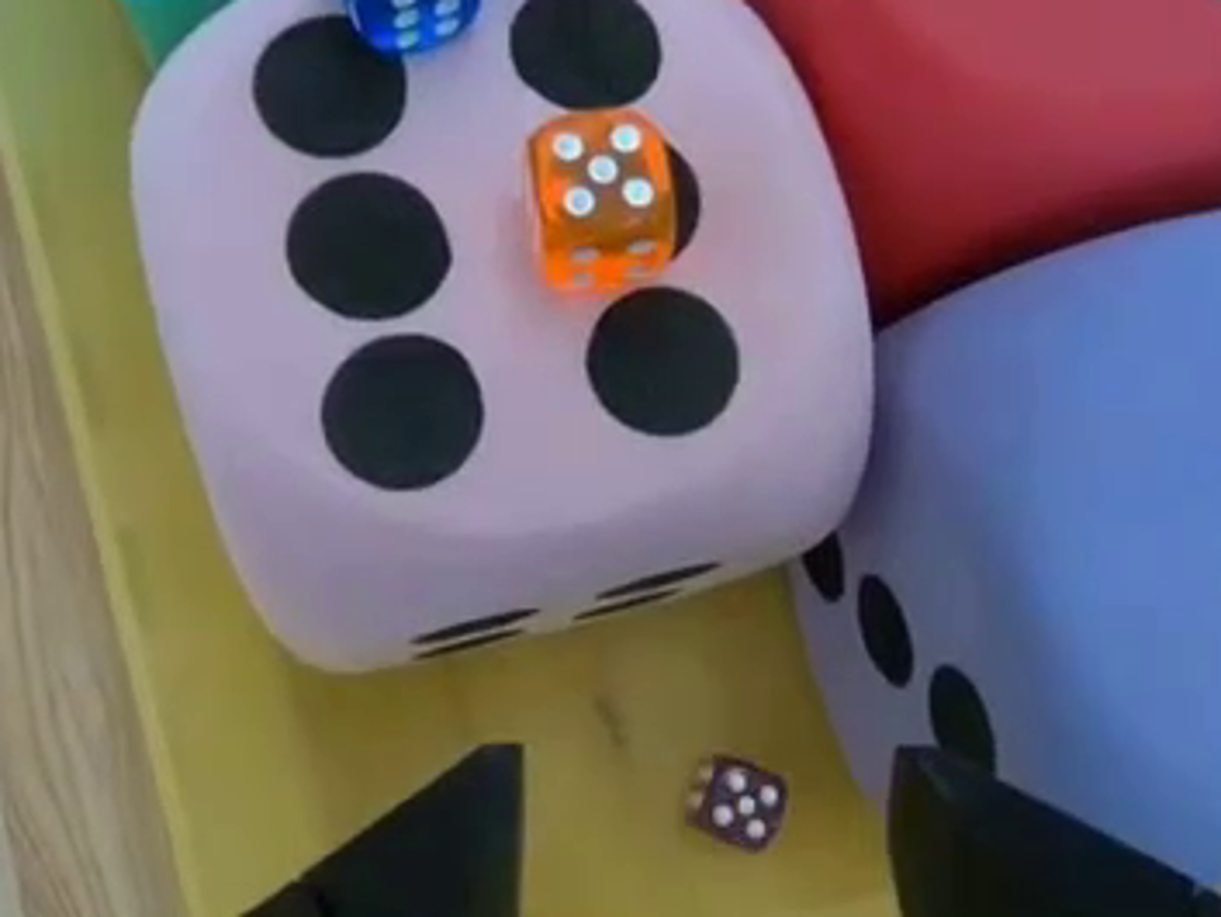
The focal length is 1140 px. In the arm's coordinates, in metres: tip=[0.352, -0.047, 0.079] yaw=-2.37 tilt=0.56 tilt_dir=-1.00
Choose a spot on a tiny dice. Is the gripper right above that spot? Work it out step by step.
Tiny dice: at (735, 801)
Where the gripper would land: (606, 800)
Offset right in the image ≈ 0.023 m
Offset up in the image ≈ 0.000 m
Image right, in the arm's axes = (cos(yaw), sin(yaw)) = (cos(-2.37), sin(-2.37)) = (-0.717, -0.697)
Image up, in the arm's axes = (-sin(yaw), cos(yaw)) = (0.697, -0.717)
Move = offset right × image right + offset up × image up = 0.023 × (-0.717, -0.697) + 0.000 × (0.697, -0.717) = (-0.016, -0.016) m
Target = tip + move = (0.352, -0.047) + (-0.016, -0.016) = (0.336, -0.063) m
Distance to move = √((-0.016)² + (-0.016)²) = 0.023 m
Lined up (within 0.02 m)? 0.023 ≥ 0.02, so no
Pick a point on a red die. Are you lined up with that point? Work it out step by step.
Red die: at (1060, 105)
Where the gripper would land: (606, 800)
Offset right in the image ≈ 0.045 m
Offset up in the image ≈ 0.083 m
Image right, in the arm's axes = (cos(yaw), sin(yaw)) = (cos(-2.37), sin(-2.37)) = (-0.717, -0.697)
Image up, in the arm's axes = (-sin(yaw), cos(yaw)) = (0.697, -0.717)
Move = offset right × image right + offset up × image up = 0.045 × (-0.717, -0.697) + 0.083 × (0.697, -0.717) = (0.026, -0.091) m
Target = tip + move = (0.352, -0.047) + (0.026, -0.091) = (0.378, -0.138) m
Distance to move = √(0.026² + (-0.091)²) = 0.095 m
Lined up (within 0.02 m)? 0.095 ≥ 0.02, so no
